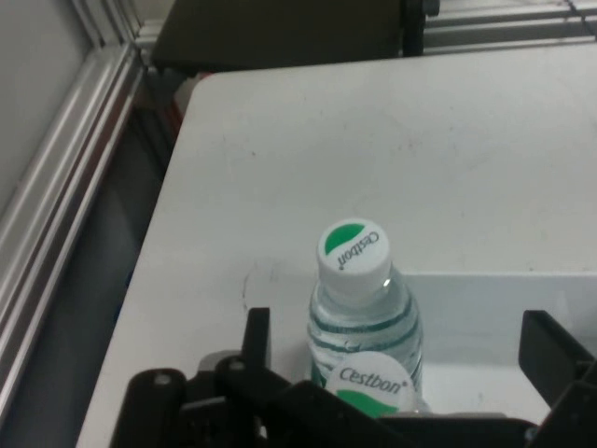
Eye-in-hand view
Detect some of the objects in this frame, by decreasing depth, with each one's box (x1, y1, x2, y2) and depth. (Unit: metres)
black flat panel: [153, 0, 400, 76], 0.742 m
aluminum profile frame: [134, 0, 597, 65], 0.741 m
aluminum profile frame: [0, 43, 144, 424], 0.623 m
clear plastic water bottle: [308, 218, 423, 392], 0.251 m

